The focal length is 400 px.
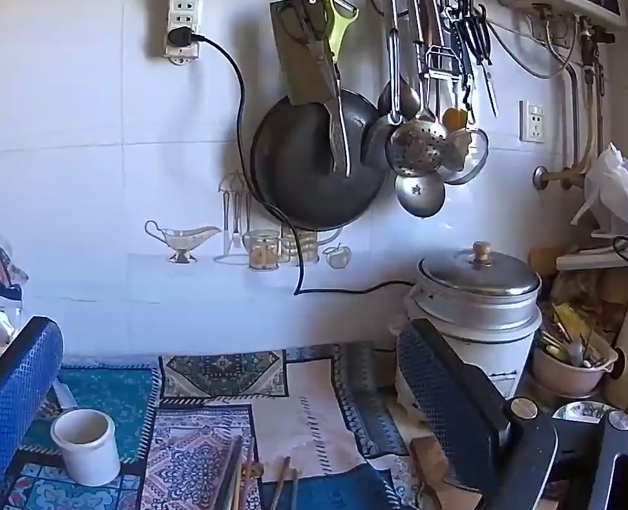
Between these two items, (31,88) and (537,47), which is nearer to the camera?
(31,88)

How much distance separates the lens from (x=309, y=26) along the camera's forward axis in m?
0.538

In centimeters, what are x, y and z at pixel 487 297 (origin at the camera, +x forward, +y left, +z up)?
(57.0, -26.8, -7.0)

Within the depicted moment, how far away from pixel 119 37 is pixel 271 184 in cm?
37.2

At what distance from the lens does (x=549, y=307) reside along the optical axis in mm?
791

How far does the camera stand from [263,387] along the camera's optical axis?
2.497 feet

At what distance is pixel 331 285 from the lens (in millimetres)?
765

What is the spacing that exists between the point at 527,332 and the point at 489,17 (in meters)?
0.611

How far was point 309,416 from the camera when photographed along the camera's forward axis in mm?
684

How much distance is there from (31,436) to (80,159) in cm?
50.6

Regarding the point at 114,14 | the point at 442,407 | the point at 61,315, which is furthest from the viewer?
the point at 61,315

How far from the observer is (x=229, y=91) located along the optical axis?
24.43 inches

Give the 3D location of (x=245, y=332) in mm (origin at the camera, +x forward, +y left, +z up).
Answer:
(757, 128, -151)

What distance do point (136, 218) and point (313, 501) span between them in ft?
1.806

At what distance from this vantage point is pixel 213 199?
670mm

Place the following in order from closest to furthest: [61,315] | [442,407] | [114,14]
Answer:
[442,407] < [114,14] < [61,315]

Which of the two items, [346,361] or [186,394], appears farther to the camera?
[346,361]

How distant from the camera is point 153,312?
0.707m

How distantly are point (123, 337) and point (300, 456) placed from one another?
0.409 m

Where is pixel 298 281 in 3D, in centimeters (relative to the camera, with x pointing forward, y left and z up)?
(74.8, 2.9, -4.9)

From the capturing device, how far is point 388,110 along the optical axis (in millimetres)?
609

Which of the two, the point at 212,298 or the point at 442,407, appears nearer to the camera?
the point at 442,407

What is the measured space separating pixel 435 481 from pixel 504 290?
0.988ft
